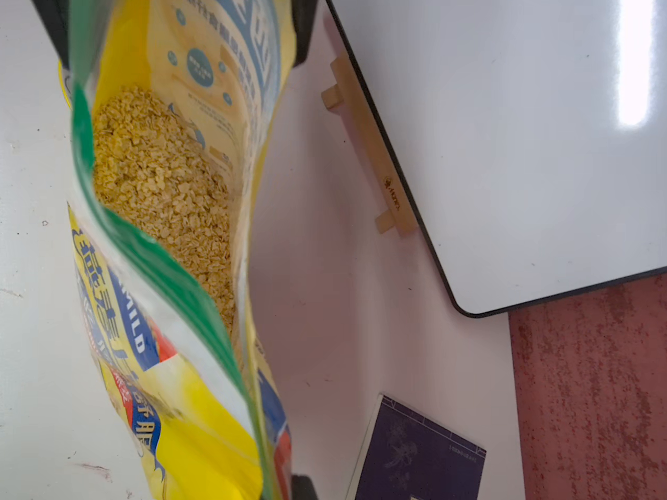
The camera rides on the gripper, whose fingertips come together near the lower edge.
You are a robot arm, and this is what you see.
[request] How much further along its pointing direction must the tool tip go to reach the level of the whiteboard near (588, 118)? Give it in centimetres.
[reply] approx. 27.2 centimetres
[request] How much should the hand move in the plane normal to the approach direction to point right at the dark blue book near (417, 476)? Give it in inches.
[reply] right 6.1 inches / down 11.0 inches
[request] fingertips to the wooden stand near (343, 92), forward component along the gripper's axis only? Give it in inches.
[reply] approx. 14.8 inches
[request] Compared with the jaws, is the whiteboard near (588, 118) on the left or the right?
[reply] right
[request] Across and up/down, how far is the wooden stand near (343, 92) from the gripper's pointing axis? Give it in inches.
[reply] right 2.4 inches / up 4.0 inches
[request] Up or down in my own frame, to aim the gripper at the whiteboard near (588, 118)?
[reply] up
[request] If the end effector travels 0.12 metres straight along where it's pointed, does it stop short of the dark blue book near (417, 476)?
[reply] yes
